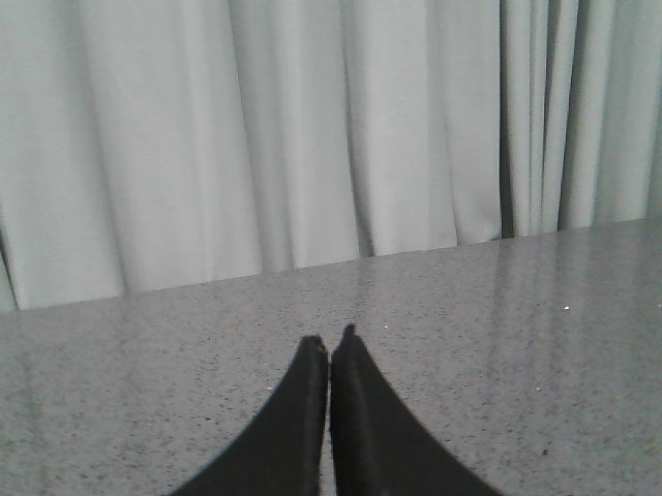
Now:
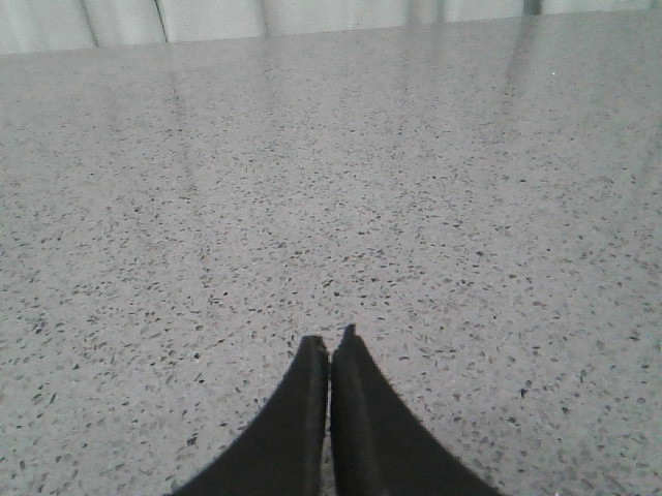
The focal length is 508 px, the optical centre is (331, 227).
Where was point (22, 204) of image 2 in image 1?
out of view
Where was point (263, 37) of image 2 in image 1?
[120, 297]
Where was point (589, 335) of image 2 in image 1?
out of view
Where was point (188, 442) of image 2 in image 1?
out of view
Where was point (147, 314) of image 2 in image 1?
out of view
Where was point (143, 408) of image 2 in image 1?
out of view
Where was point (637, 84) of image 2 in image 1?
[447, 334]
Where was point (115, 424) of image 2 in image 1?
out of view
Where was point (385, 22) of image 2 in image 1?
[239, 272]
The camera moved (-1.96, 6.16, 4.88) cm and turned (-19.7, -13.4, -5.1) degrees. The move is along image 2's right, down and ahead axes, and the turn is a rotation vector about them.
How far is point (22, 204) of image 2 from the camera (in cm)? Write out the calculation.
Match in image 1: out of view, so can't triangulate
Estimated depth ≈ 26.9 cm
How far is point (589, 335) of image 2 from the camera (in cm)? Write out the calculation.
Match in image 1: out of view, so can't triangulate
Estimated depth ≈ 17.8 cm
